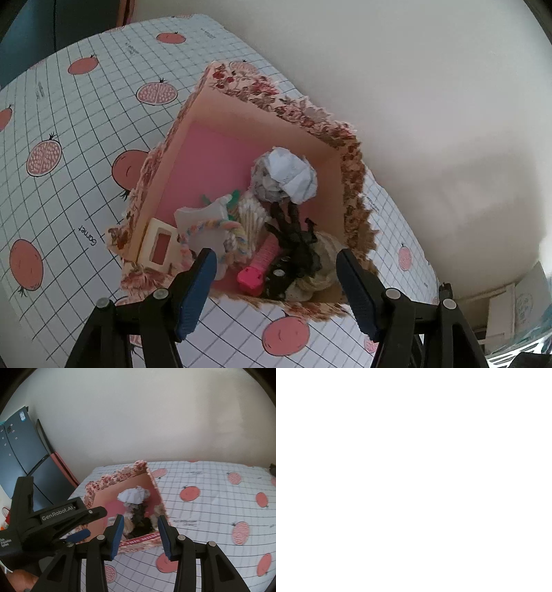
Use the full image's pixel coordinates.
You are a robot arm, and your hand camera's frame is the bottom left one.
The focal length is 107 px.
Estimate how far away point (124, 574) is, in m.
0.205
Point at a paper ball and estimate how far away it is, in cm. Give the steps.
Location: (133, 496)
Edge pixels: (118, 500), (145, 493)
Span in the image = sqrt((145 - 118)**2 + (500 - 493)**2) = 28 px
Physical span ~ 7.7 cm
Distance = focal length * physical span / span in the image = 107 * 7.7 / 28 = 29.4 cm
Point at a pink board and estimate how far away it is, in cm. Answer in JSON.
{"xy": [64, 468], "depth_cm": 116.9}
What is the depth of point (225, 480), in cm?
27.2
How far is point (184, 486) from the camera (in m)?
0.335
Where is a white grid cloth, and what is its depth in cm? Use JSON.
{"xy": [215, 506], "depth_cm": 23.8}
